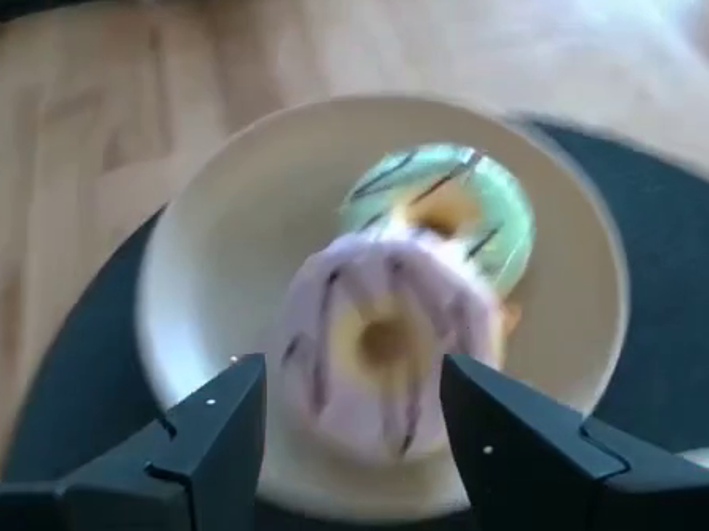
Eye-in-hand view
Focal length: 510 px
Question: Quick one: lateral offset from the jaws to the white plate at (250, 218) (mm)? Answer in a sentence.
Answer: The left/right gap between the gripper fingers and the white plate at (250, 218) measures 42 mm to the left.

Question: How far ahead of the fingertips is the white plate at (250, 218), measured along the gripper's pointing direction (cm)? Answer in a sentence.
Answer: In the gripper's forward direction, the gap from the tips to the white plate at (250, 218) measures 15.6 cm.

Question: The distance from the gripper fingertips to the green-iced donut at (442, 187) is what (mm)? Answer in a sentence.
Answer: From the fingertips, the distance to the green-iced donut at (442, 187) comes to 136 mm.

